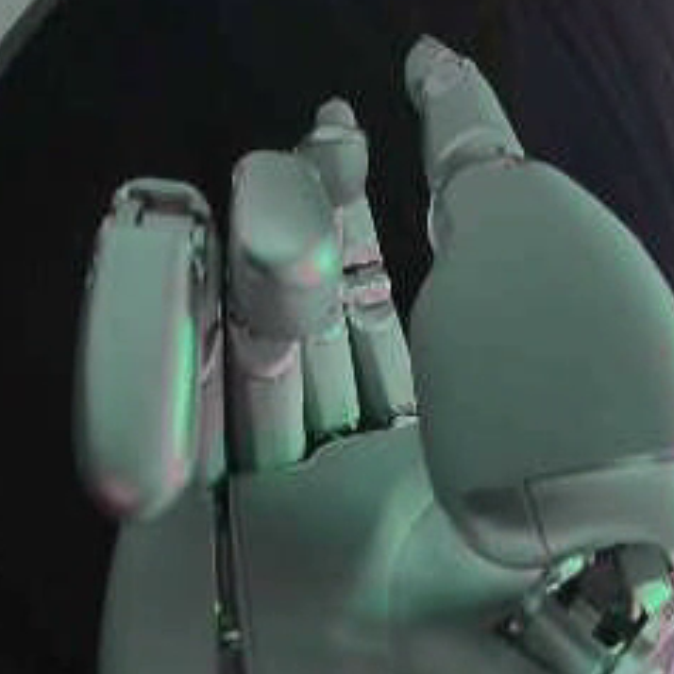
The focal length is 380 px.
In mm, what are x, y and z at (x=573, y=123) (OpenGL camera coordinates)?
(566, 395, -725)

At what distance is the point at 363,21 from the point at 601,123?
0.701 meters

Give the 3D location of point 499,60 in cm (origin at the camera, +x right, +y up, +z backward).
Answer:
(33.0, 45.2, -64.1)

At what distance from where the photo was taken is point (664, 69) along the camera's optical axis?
0.884 meters

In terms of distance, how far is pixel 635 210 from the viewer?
2.722 feet

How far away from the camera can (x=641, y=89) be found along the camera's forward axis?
0.829 meters

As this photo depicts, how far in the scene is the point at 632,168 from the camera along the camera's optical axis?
819mm

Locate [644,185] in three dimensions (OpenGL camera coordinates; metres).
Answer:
(0.911, 0.318, -0.842)

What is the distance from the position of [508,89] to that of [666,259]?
0.777 metres

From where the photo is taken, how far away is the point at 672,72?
90.6 centimetres

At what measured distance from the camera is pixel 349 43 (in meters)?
0.538

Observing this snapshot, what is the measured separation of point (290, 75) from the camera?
1.679 feet

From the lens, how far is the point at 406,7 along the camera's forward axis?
56.2 centimetres

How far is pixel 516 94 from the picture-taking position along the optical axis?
2.175 ft
